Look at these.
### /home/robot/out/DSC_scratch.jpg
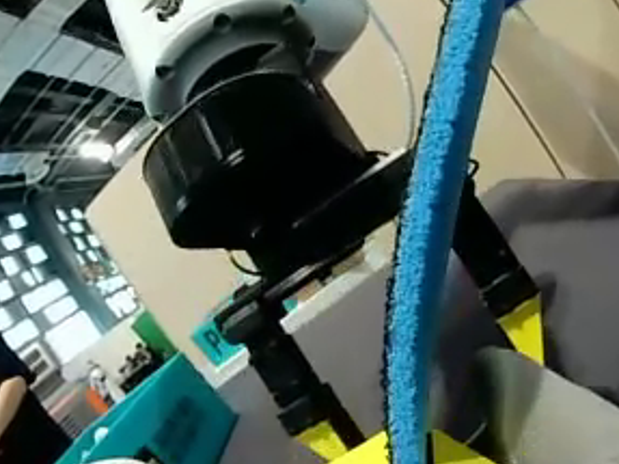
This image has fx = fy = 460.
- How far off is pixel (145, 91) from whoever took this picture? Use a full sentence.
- Pixel (145, 91) lies at roughly 0.20 m from the camera.
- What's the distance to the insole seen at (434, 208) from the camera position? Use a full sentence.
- The insole seen at (434, 208) sits 0.07 m from the camera.
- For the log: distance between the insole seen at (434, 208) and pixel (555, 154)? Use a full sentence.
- A straight line from the insole seen at (434, 208) to pixel (555, 154) would be 2.19 m long.
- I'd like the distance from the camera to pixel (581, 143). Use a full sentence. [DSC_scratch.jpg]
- Measured from the camera, pixel (581, 143) is 1.87 m away.
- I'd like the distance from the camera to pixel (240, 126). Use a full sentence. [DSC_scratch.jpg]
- Pixel (240, 126) has a depth from the camera of 0.13 m.
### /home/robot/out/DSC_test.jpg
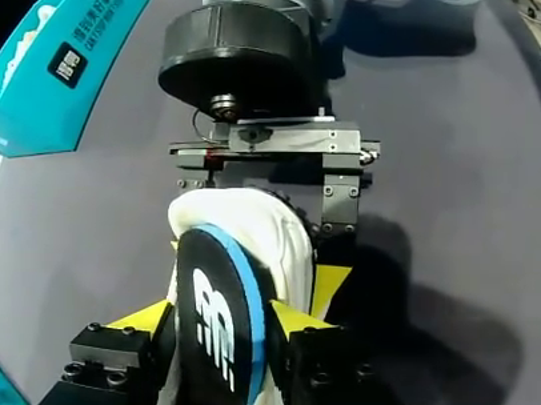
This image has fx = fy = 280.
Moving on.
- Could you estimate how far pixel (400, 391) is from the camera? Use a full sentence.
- Seen from the camera, pixel (400, 391) lies at a depth of 0.16 m.
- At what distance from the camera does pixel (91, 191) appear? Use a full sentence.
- The range from the camera to pixel (91, 191) is 0.29 m.
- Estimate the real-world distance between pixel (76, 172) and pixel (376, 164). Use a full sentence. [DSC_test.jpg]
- The actual distance between pixel (76, 172) and pixel (376, 164) is close to 0.35 m.
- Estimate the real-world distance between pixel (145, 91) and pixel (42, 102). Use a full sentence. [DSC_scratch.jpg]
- Going straight from pixel (145, 91) to pixel (42, 102) covers 7.43 m.
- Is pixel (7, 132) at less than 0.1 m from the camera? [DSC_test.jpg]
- Nope.
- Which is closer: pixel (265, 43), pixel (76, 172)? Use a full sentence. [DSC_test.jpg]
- From the camera's viewpoint, the closer of pixel (265, 43) and pixel (76, 172) is pixel (265, 43).
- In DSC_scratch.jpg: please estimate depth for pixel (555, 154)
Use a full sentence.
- From where the picture was taken, pixel (555, 154) is about 1.92 m away.
